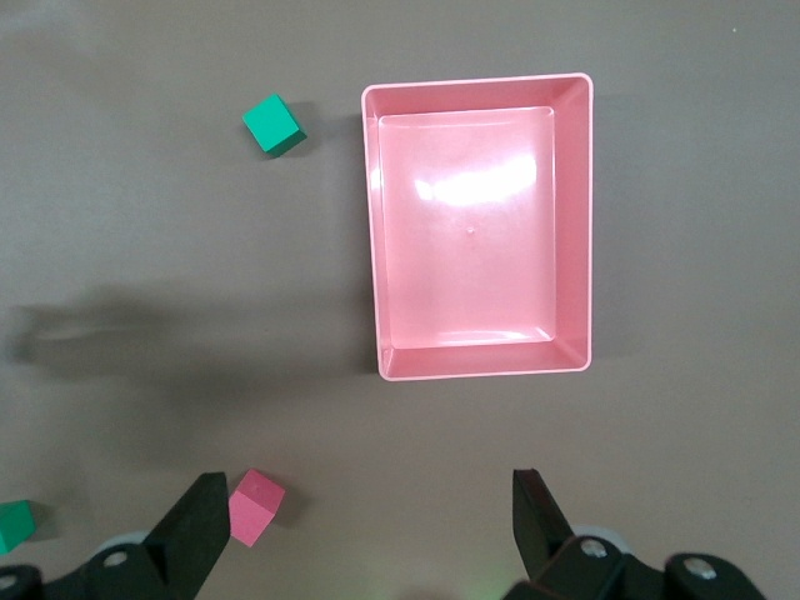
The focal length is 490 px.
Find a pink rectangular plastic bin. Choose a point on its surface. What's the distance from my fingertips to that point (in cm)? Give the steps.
Where the fingertips would meet: pixel (371, 478), depth ≈ 16.4 cm
Pink rectangular plastic bin: pixel (479, 165), depth ≈ 60.5 cm
Ahead = object depth - fingertip depth = 60.5 - 16.4 = 44.1 cm
Right of the fingertips ≈ 10.6 cm
Down from the fingertips ≈ -23.0 cm
Straight-line distance = sqrt(ahead^2 + right^2 + down^2) = sqrt(44.1^2 + 10.6^2 + (-23.0)^2) = 50.9 cm
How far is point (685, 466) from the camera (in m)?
0.67
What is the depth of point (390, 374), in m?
0.57
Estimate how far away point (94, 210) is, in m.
0.62
